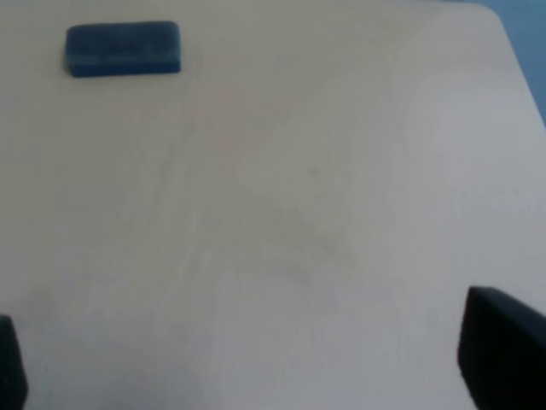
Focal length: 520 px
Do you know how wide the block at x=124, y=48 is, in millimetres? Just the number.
52
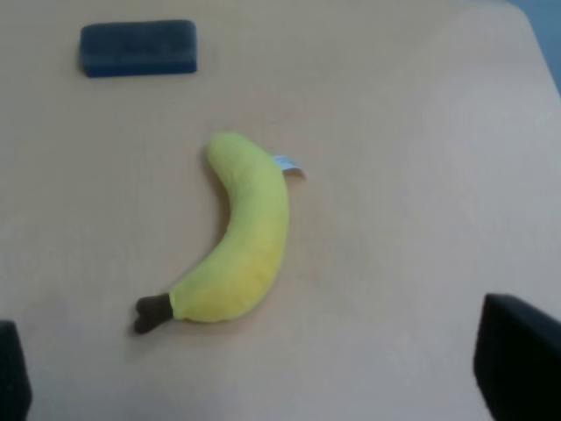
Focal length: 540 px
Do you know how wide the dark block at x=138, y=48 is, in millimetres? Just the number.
54
